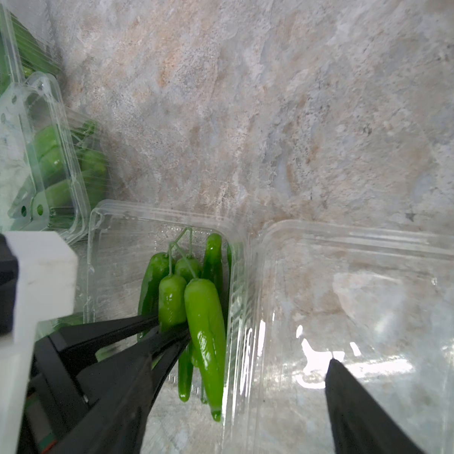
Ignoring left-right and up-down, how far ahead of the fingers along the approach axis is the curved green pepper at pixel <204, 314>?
~6.8 centimeters
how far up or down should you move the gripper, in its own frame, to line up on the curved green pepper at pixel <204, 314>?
4.0 centimeters down
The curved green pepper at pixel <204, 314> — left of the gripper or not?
yes
